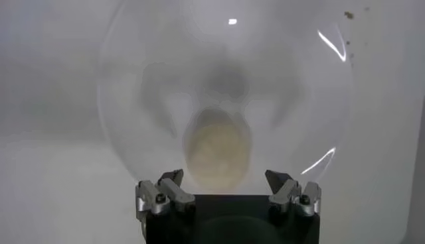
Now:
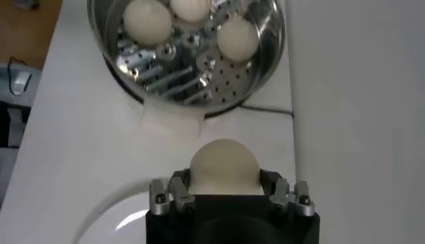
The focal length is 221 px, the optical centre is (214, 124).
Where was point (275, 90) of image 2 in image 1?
out of view
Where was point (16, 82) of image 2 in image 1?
out of view
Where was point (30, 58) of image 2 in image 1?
out of view
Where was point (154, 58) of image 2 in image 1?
out of view
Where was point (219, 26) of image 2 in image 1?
out of view
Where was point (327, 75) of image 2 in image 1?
out of view
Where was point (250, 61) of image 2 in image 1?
out of view
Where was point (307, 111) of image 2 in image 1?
out of view
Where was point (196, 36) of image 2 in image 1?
out of view
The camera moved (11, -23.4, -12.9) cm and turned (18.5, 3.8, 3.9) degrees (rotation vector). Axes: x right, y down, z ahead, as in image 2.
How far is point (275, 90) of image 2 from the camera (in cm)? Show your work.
In image 1: out of view, so can't triangulate
Depth by eye ≈ 58.3 cm
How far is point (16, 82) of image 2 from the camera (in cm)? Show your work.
In image 1: out of view, so can't triangulate
Depth by eye ≈ 96.2 cm
